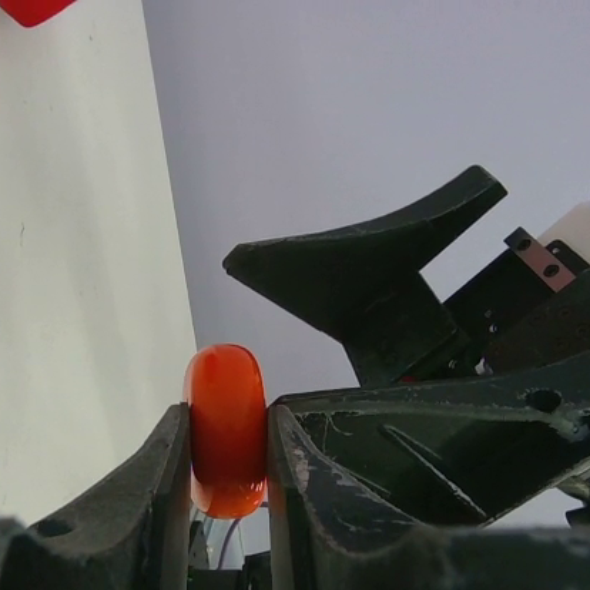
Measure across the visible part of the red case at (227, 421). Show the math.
Real size ≈ 4.6 cm
Opposite edges: (222, 345), (234, 519)
Size in the image = sqrt((234 - 222)^2 + (519 - 345)^2) = 174 px
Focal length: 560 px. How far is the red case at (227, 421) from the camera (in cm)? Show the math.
Distance from the camera = focal length * real size / size in the image = 560 * 4.6 / 174 = 14.8 cm
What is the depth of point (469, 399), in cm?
16.0
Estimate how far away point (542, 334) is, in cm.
19.7
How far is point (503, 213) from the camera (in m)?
0.706
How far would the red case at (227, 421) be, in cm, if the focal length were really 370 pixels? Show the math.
Distance from the camera = focal length * real size / size in the image = 370 * 4.6 / 174 = 9.8 cm
